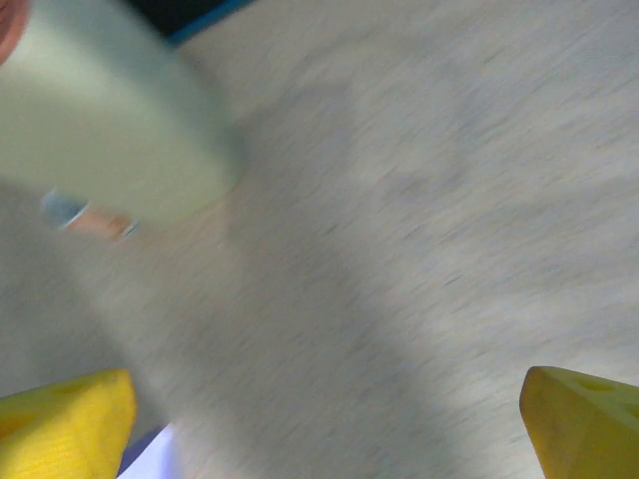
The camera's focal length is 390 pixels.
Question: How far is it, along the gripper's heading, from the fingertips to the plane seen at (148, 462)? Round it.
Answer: about 14 centimetres

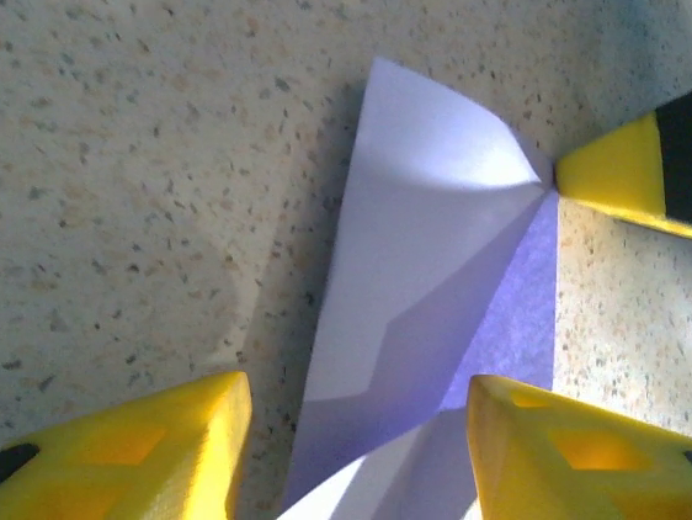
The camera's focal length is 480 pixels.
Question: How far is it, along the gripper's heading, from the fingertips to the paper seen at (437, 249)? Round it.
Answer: about 7 centimetres

